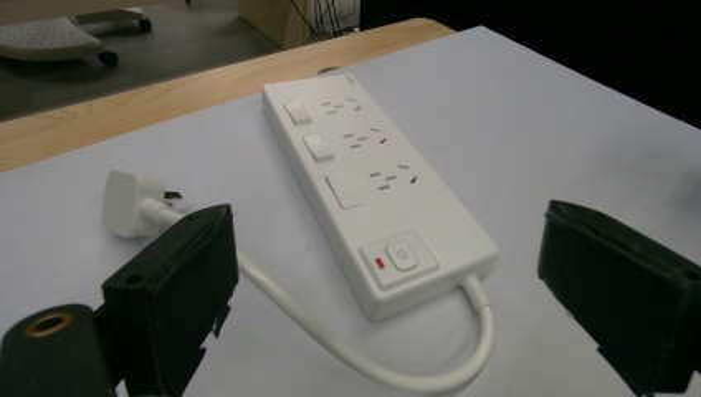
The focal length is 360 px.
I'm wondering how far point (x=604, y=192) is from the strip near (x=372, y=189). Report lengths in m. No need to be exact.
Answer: 0.21 m
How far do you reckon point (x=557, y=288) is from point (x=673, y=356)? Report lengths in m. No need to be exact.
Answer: 0.03 m
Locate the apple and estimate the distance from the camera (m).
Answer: can't see any apple
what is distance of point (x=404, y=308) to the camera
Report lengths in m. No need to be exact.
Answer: 0.20 m
